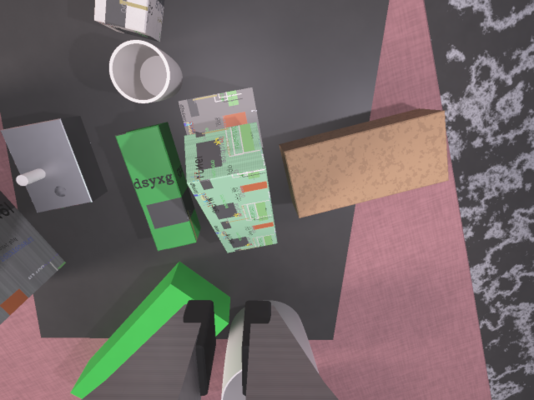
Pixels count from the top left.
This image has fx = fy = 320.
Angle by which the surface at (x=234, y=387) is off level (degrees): 88 degrees
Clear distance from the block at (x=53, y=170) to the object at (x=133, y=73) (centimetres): 5.2 cm
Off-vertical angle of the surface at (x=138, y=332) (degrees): 90 degrees
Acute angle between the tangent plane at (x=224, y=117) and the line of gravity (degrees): 90 degrees
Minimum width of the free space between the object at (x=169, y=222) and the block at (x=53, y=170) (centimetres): 3.2 cm
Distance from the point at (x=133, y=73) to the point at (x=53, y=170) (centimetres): 8.9 cm
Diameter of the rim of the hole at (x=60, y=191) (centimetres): 0.8 cm
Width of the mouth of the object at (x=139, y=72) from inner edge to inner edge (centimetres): 3.1 cm
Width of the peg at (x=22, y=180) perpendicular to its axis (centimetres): 0.7 cm
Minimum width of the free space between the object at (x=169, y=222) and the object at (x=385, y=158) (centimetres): 8.1 cm
